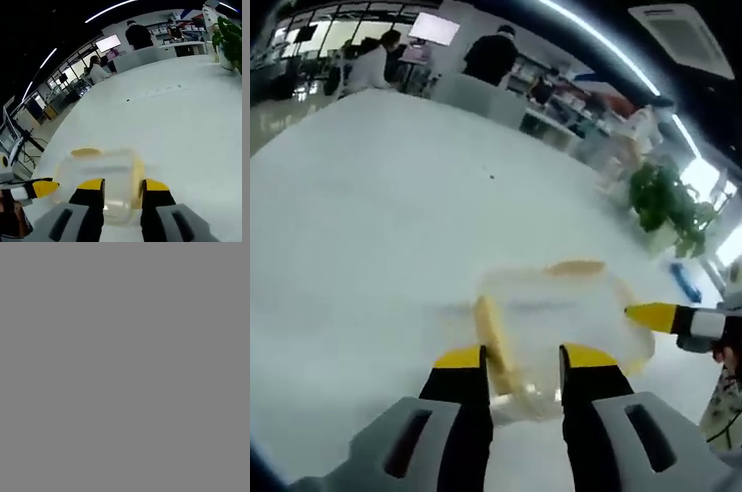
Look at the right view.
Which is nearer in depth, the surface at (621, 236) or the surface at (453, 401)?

the surface at (453, 401)

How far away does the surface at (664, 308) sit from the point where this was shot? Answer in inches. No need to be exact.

about 6 in

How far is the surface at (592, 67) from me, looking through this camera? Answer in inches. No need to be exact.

about 113 in

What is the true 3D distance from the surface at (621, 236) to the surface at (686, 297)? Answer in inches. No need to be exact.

about 13 in

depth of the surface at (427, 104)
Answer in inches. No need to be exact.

about 27 in

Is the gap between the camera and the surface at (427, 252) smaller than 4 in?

no

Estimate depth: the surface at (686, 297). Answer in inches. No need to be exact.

about 19 in

